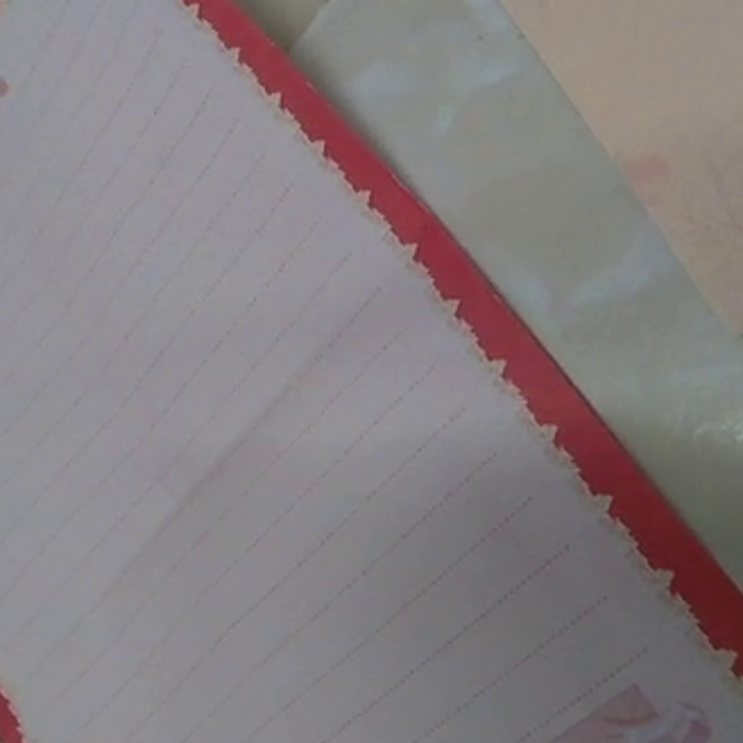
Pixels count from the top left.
1. If the letter were knocked straight sideways toward the closer of the photo's left and right edges, which edge would it head for, left or right?
Left
2. Is it true that the letter is anywhere but the right half of the image?
Yes
